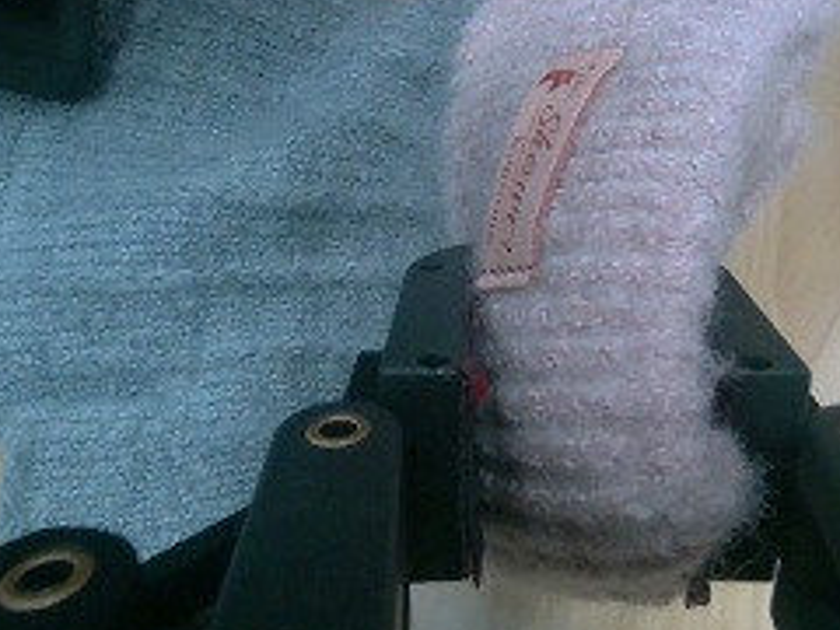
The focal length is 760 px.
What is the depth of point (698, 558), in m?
0.082
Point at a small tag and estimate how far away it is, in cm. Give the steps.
Location: (537, 152)
Edge pixels: (488, 287), (582, 54)
Apparent size = sqrt((582 - 488)**2 + (287 - 54)**2) = 251 px
Actual size ~ 3.2 cm
Depth = focal length * actual size / apparent size = 760 * 3.2 / 251 = 9.7 cm
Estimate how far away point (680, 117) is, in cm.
8.7
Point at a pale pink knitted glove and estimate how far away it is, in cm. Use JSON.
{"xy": [617, 474], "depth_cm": 8.2}
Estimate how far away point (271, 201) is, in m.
0.127
